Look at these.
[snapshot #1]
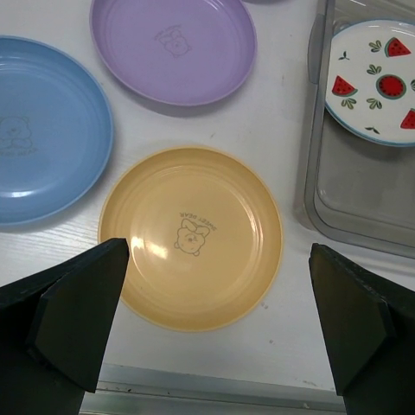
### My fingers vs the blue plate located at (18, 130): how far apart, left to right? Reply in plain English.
The left-right offset of the blue plate located at (18, 130) with respect to the end effector is 21.7 cm to the left.

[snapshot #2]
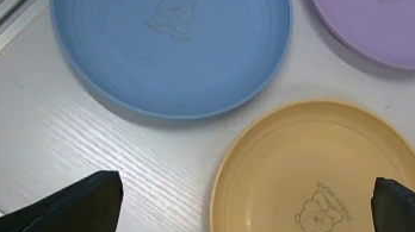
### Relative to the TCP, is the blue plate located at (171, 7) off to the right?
no

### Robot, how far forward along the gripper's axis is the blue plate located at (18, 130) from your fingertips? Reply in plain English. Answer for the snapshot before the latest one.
Along the tool axis, the blue plate located at (18, 130) sits beyond the tool tip by 20.5 cm.

